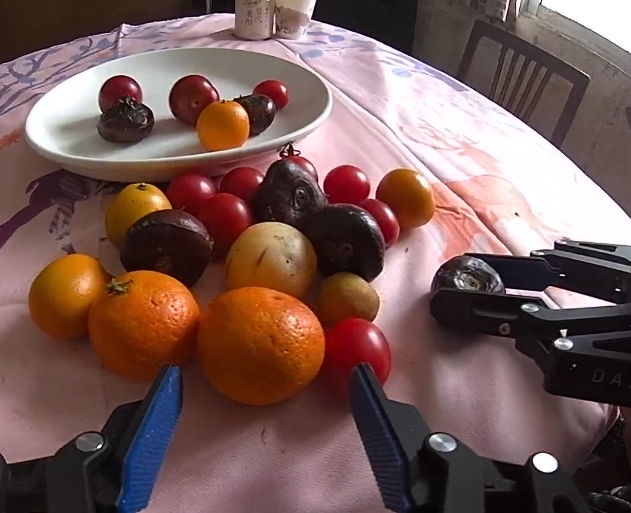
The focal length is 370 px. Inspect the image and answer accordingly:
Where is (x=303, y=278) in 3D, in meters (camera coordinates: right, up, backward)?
(-0.005, -0.009, -0.159)

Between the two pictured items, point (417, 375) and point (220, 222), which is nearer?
point (417, 375)

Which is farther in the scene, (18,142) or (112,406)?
(18,142)

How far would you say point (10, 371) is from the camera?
0.388 feet

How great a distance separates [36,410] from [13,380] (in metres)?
0.02

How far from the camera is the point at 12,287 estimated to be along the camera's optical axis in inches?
5.92

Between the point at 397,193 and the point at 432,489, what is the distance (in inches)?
6.97

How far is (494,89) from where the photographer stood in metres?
0.86

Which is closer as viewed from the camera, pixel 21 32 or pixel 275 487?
pixel 275 487

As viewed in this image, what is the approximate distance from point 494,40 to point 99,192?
1.03 meters

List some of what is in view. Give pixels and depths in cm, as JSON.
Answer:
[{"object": "large orange", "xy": [262, 344], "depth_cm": 11.7}]

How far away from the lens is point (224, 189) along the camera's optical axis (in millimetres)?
202

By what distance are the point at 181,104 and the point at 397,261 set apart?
0.19 m

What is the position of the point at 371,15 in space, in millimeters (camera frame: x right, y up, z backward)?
(275, 1027, -1317)

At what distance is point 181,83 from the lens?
24.9 centimetres

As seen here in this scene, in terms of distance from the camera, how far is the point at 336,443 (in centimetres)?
12.5

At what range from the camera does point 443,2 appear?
130.1 cm

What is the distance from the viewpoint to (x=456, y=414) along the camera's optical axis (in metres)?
0.14
